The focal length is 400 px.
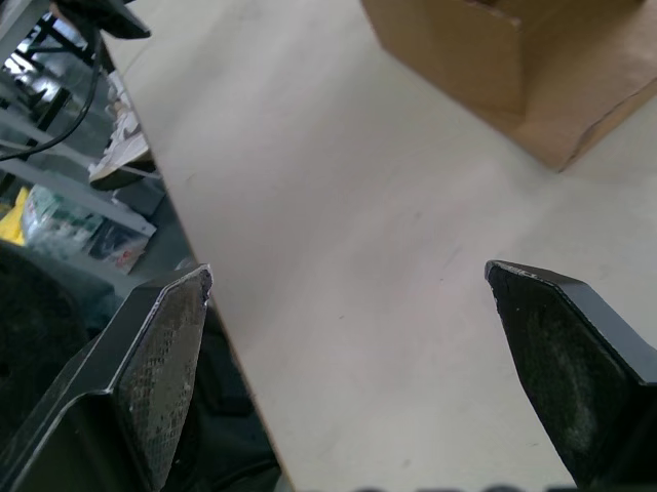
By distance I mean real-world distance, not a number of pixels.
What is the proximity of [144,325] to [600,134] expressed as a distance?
161 mm

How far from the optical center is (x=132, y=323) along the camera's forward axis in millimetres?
68

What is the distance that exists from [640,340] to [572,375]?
13mm

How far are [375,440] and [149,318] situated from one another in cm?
10.4

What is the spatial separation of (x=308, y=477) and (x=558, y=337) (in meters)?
0.115

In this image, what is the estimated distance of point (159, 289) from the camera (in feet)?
0.254

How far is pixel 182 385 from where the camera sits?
0.265 ft

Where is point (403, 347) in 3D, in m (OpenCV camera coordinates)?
(0.029, 0.039, 0.151)

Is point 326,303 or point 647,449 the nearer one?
point 647,449

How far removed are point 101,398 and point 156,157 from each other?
0.919 feet

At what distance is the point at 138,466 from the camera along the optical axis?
0.061 metres

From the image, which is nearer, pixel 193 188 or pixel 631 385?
pixel 631 385

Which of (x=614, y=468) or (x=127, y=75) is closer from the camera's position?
(x=614, y=468)

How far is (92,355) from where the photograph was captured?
63mm

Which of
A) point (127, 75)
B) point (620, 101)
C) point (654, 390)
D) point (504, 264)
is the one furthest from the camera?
point (127, 75)

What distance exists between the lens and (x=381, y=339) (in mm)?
158

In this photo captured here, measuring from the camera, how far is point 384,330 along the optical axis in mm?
159

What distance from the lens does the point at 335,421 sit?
0.154m

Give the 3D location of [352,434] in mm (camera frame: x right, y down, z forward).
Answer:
(9, 71, 148)

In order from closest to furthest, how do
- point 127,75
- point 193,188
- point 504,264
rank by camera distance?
point 504,264
point 193,188
point 127,75

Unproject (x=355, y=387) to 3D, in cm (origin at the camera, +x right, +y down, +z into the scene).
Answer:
(1.1, 5.6, 15.5)

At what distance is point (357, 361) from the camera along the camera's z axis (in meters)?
0.160
